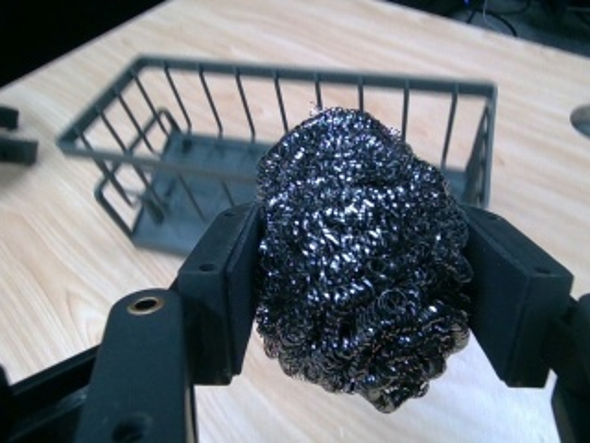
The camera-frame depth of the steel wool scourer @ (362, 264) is 3.1in.
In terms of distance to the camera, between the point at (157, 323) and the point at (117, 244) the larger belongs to the point at (117, 244).
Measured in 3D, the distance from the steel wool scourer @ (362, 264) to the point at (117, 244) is 11.0in.
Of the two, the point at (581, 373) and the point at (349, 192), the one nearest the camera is the point at (581, 373).
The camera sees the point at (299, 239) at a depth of 3.3in.
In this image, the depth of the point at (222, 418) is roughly 9.0in.
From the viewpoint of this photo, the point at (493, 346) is 3.1in away.
